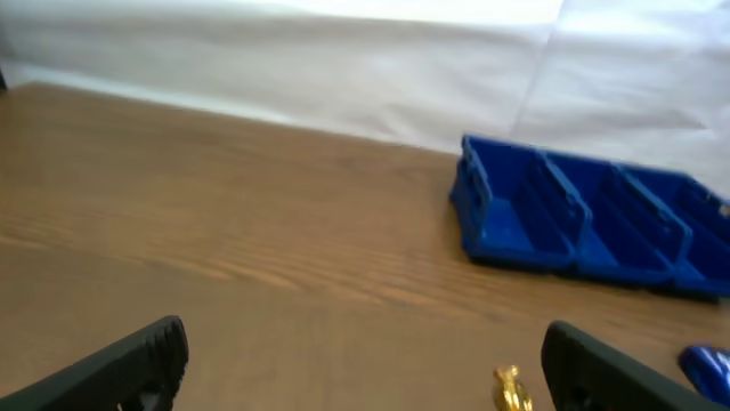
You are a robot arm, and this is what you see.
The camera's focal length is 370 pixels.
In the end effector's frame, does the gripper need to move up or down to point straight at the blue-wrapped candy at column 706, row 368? For pointing at the blue-wrapped candy at column 706, row 368, the required vertical shift in the gripper's own frame is down.
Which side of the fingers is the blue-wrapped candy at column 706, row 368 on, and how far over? The left/right displacement of the blue-wrapped candy at column 706, row 368 relative to the tool tip is 26.6 centimeters to the right.
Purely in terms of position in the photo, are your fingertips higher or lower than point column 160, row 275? The fingertips are lower in the photo.
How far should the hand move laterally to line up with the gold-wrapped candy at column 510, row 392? The left/right gap between the gripper fingers and the gold-wrapped candy at column 510, row 392 measures 10.1 centimeters to the right.
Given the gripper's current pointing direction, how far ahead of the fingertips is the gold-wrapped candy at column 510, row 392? The gold-wrapped candy at column 510, row 392 lies ahead of the gripper tips, along the gripper axis, by 10.8 centimeters.
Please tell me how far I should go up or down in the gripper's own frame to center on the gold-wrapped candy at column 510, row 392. The up/down move of the end effector in its own frame that lines it up with the gold-wrapped candy at column 510, row 392 is 15.7 centimeters down.
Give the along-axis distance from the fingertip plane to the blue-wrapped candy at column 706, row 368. The fingertips would draw level with the blue-wrapped candy at column 706, row 368 after a forward move of 14.9 centimeters.
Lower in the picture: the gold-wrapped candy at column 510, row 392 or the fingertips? The gold-wrapped candy at column 510, row 392 is lower in the picture.
